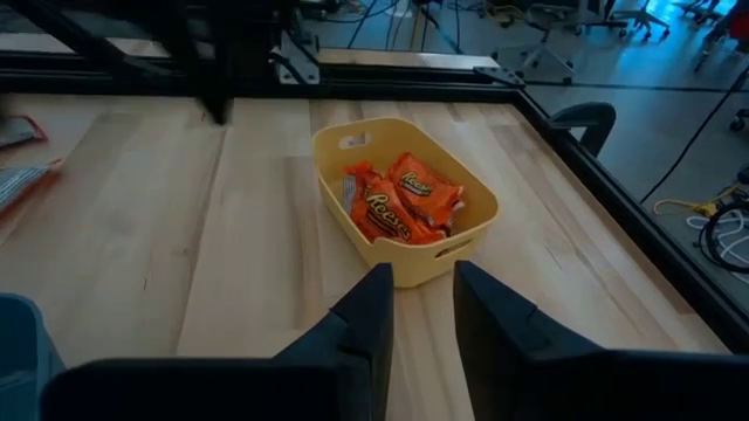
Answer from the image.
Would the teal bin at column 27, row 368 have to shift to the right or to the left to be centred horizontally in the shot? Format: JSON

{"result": "right"}

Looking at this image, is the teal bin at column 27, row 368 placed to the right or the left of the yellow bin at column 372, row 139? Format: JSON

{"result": "left"}

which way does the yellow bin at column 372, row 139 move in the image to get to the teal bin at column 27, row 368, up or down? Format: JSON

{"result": "down"}

